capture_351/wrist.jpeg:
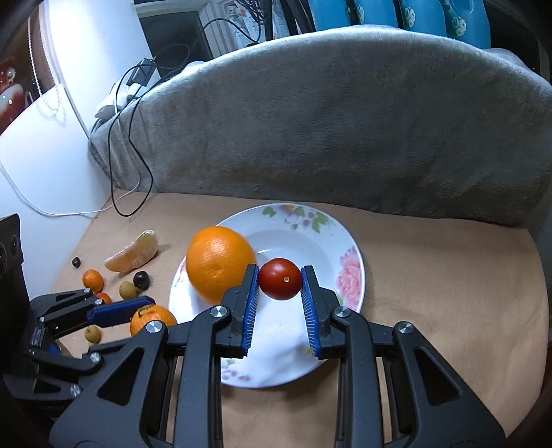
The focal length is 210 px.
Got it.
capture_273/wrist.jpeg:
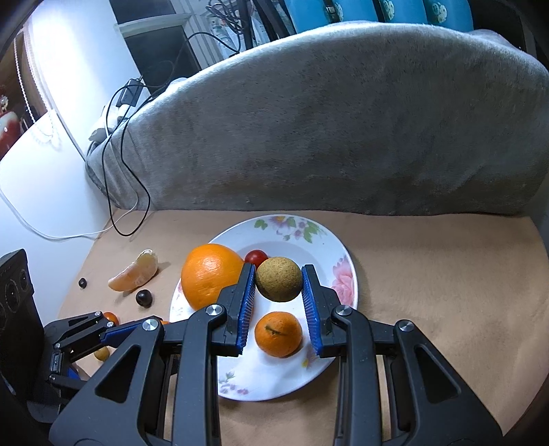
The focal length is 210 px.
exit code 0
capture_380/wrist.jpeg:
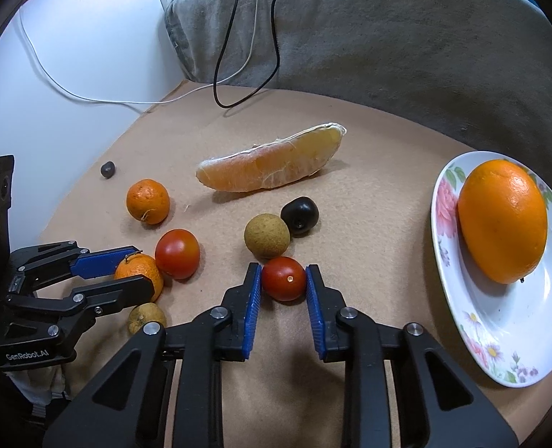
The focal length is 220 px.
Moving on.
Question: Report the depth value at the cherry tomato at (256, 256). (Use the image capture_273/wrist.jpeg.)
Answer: Close to 0.201 m.

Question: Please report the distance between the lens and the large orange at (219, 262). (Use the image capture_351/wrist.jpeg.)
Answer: Roughly 0.156 m from the viewpoint.

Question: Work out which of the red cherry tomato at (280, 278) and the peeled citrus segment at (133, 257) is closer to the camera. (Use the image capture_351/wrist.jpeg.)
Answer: The red cherry tomato is closer.

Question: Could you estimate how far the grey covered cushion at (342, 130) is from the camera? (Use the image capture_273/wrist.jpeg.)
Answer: About 0.158 m.

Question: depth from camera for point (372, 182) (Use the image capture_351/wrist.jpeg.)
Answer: 0.198 m.

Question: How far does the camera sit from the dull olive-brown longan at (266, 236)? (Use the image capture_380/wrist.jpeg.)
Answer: Somewhere near 0.122 m.

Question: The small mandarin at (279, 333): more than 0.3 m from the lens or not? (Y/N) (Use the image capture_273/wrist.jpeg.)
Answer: N

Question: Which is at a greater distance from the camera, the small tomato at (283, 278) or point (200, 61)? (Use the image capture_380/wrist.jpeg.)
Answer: Farther: point (200, 61)

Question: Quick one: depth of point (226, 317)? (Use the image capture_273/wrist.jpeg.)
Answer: Close to 0.075 m.

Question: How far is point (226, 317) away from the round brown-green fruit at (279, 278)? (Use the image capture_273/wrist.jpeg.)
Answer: It comes to 0.038 m.

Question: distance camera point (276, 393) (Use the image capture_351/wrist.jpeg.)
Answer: I'd say 0.122 m.

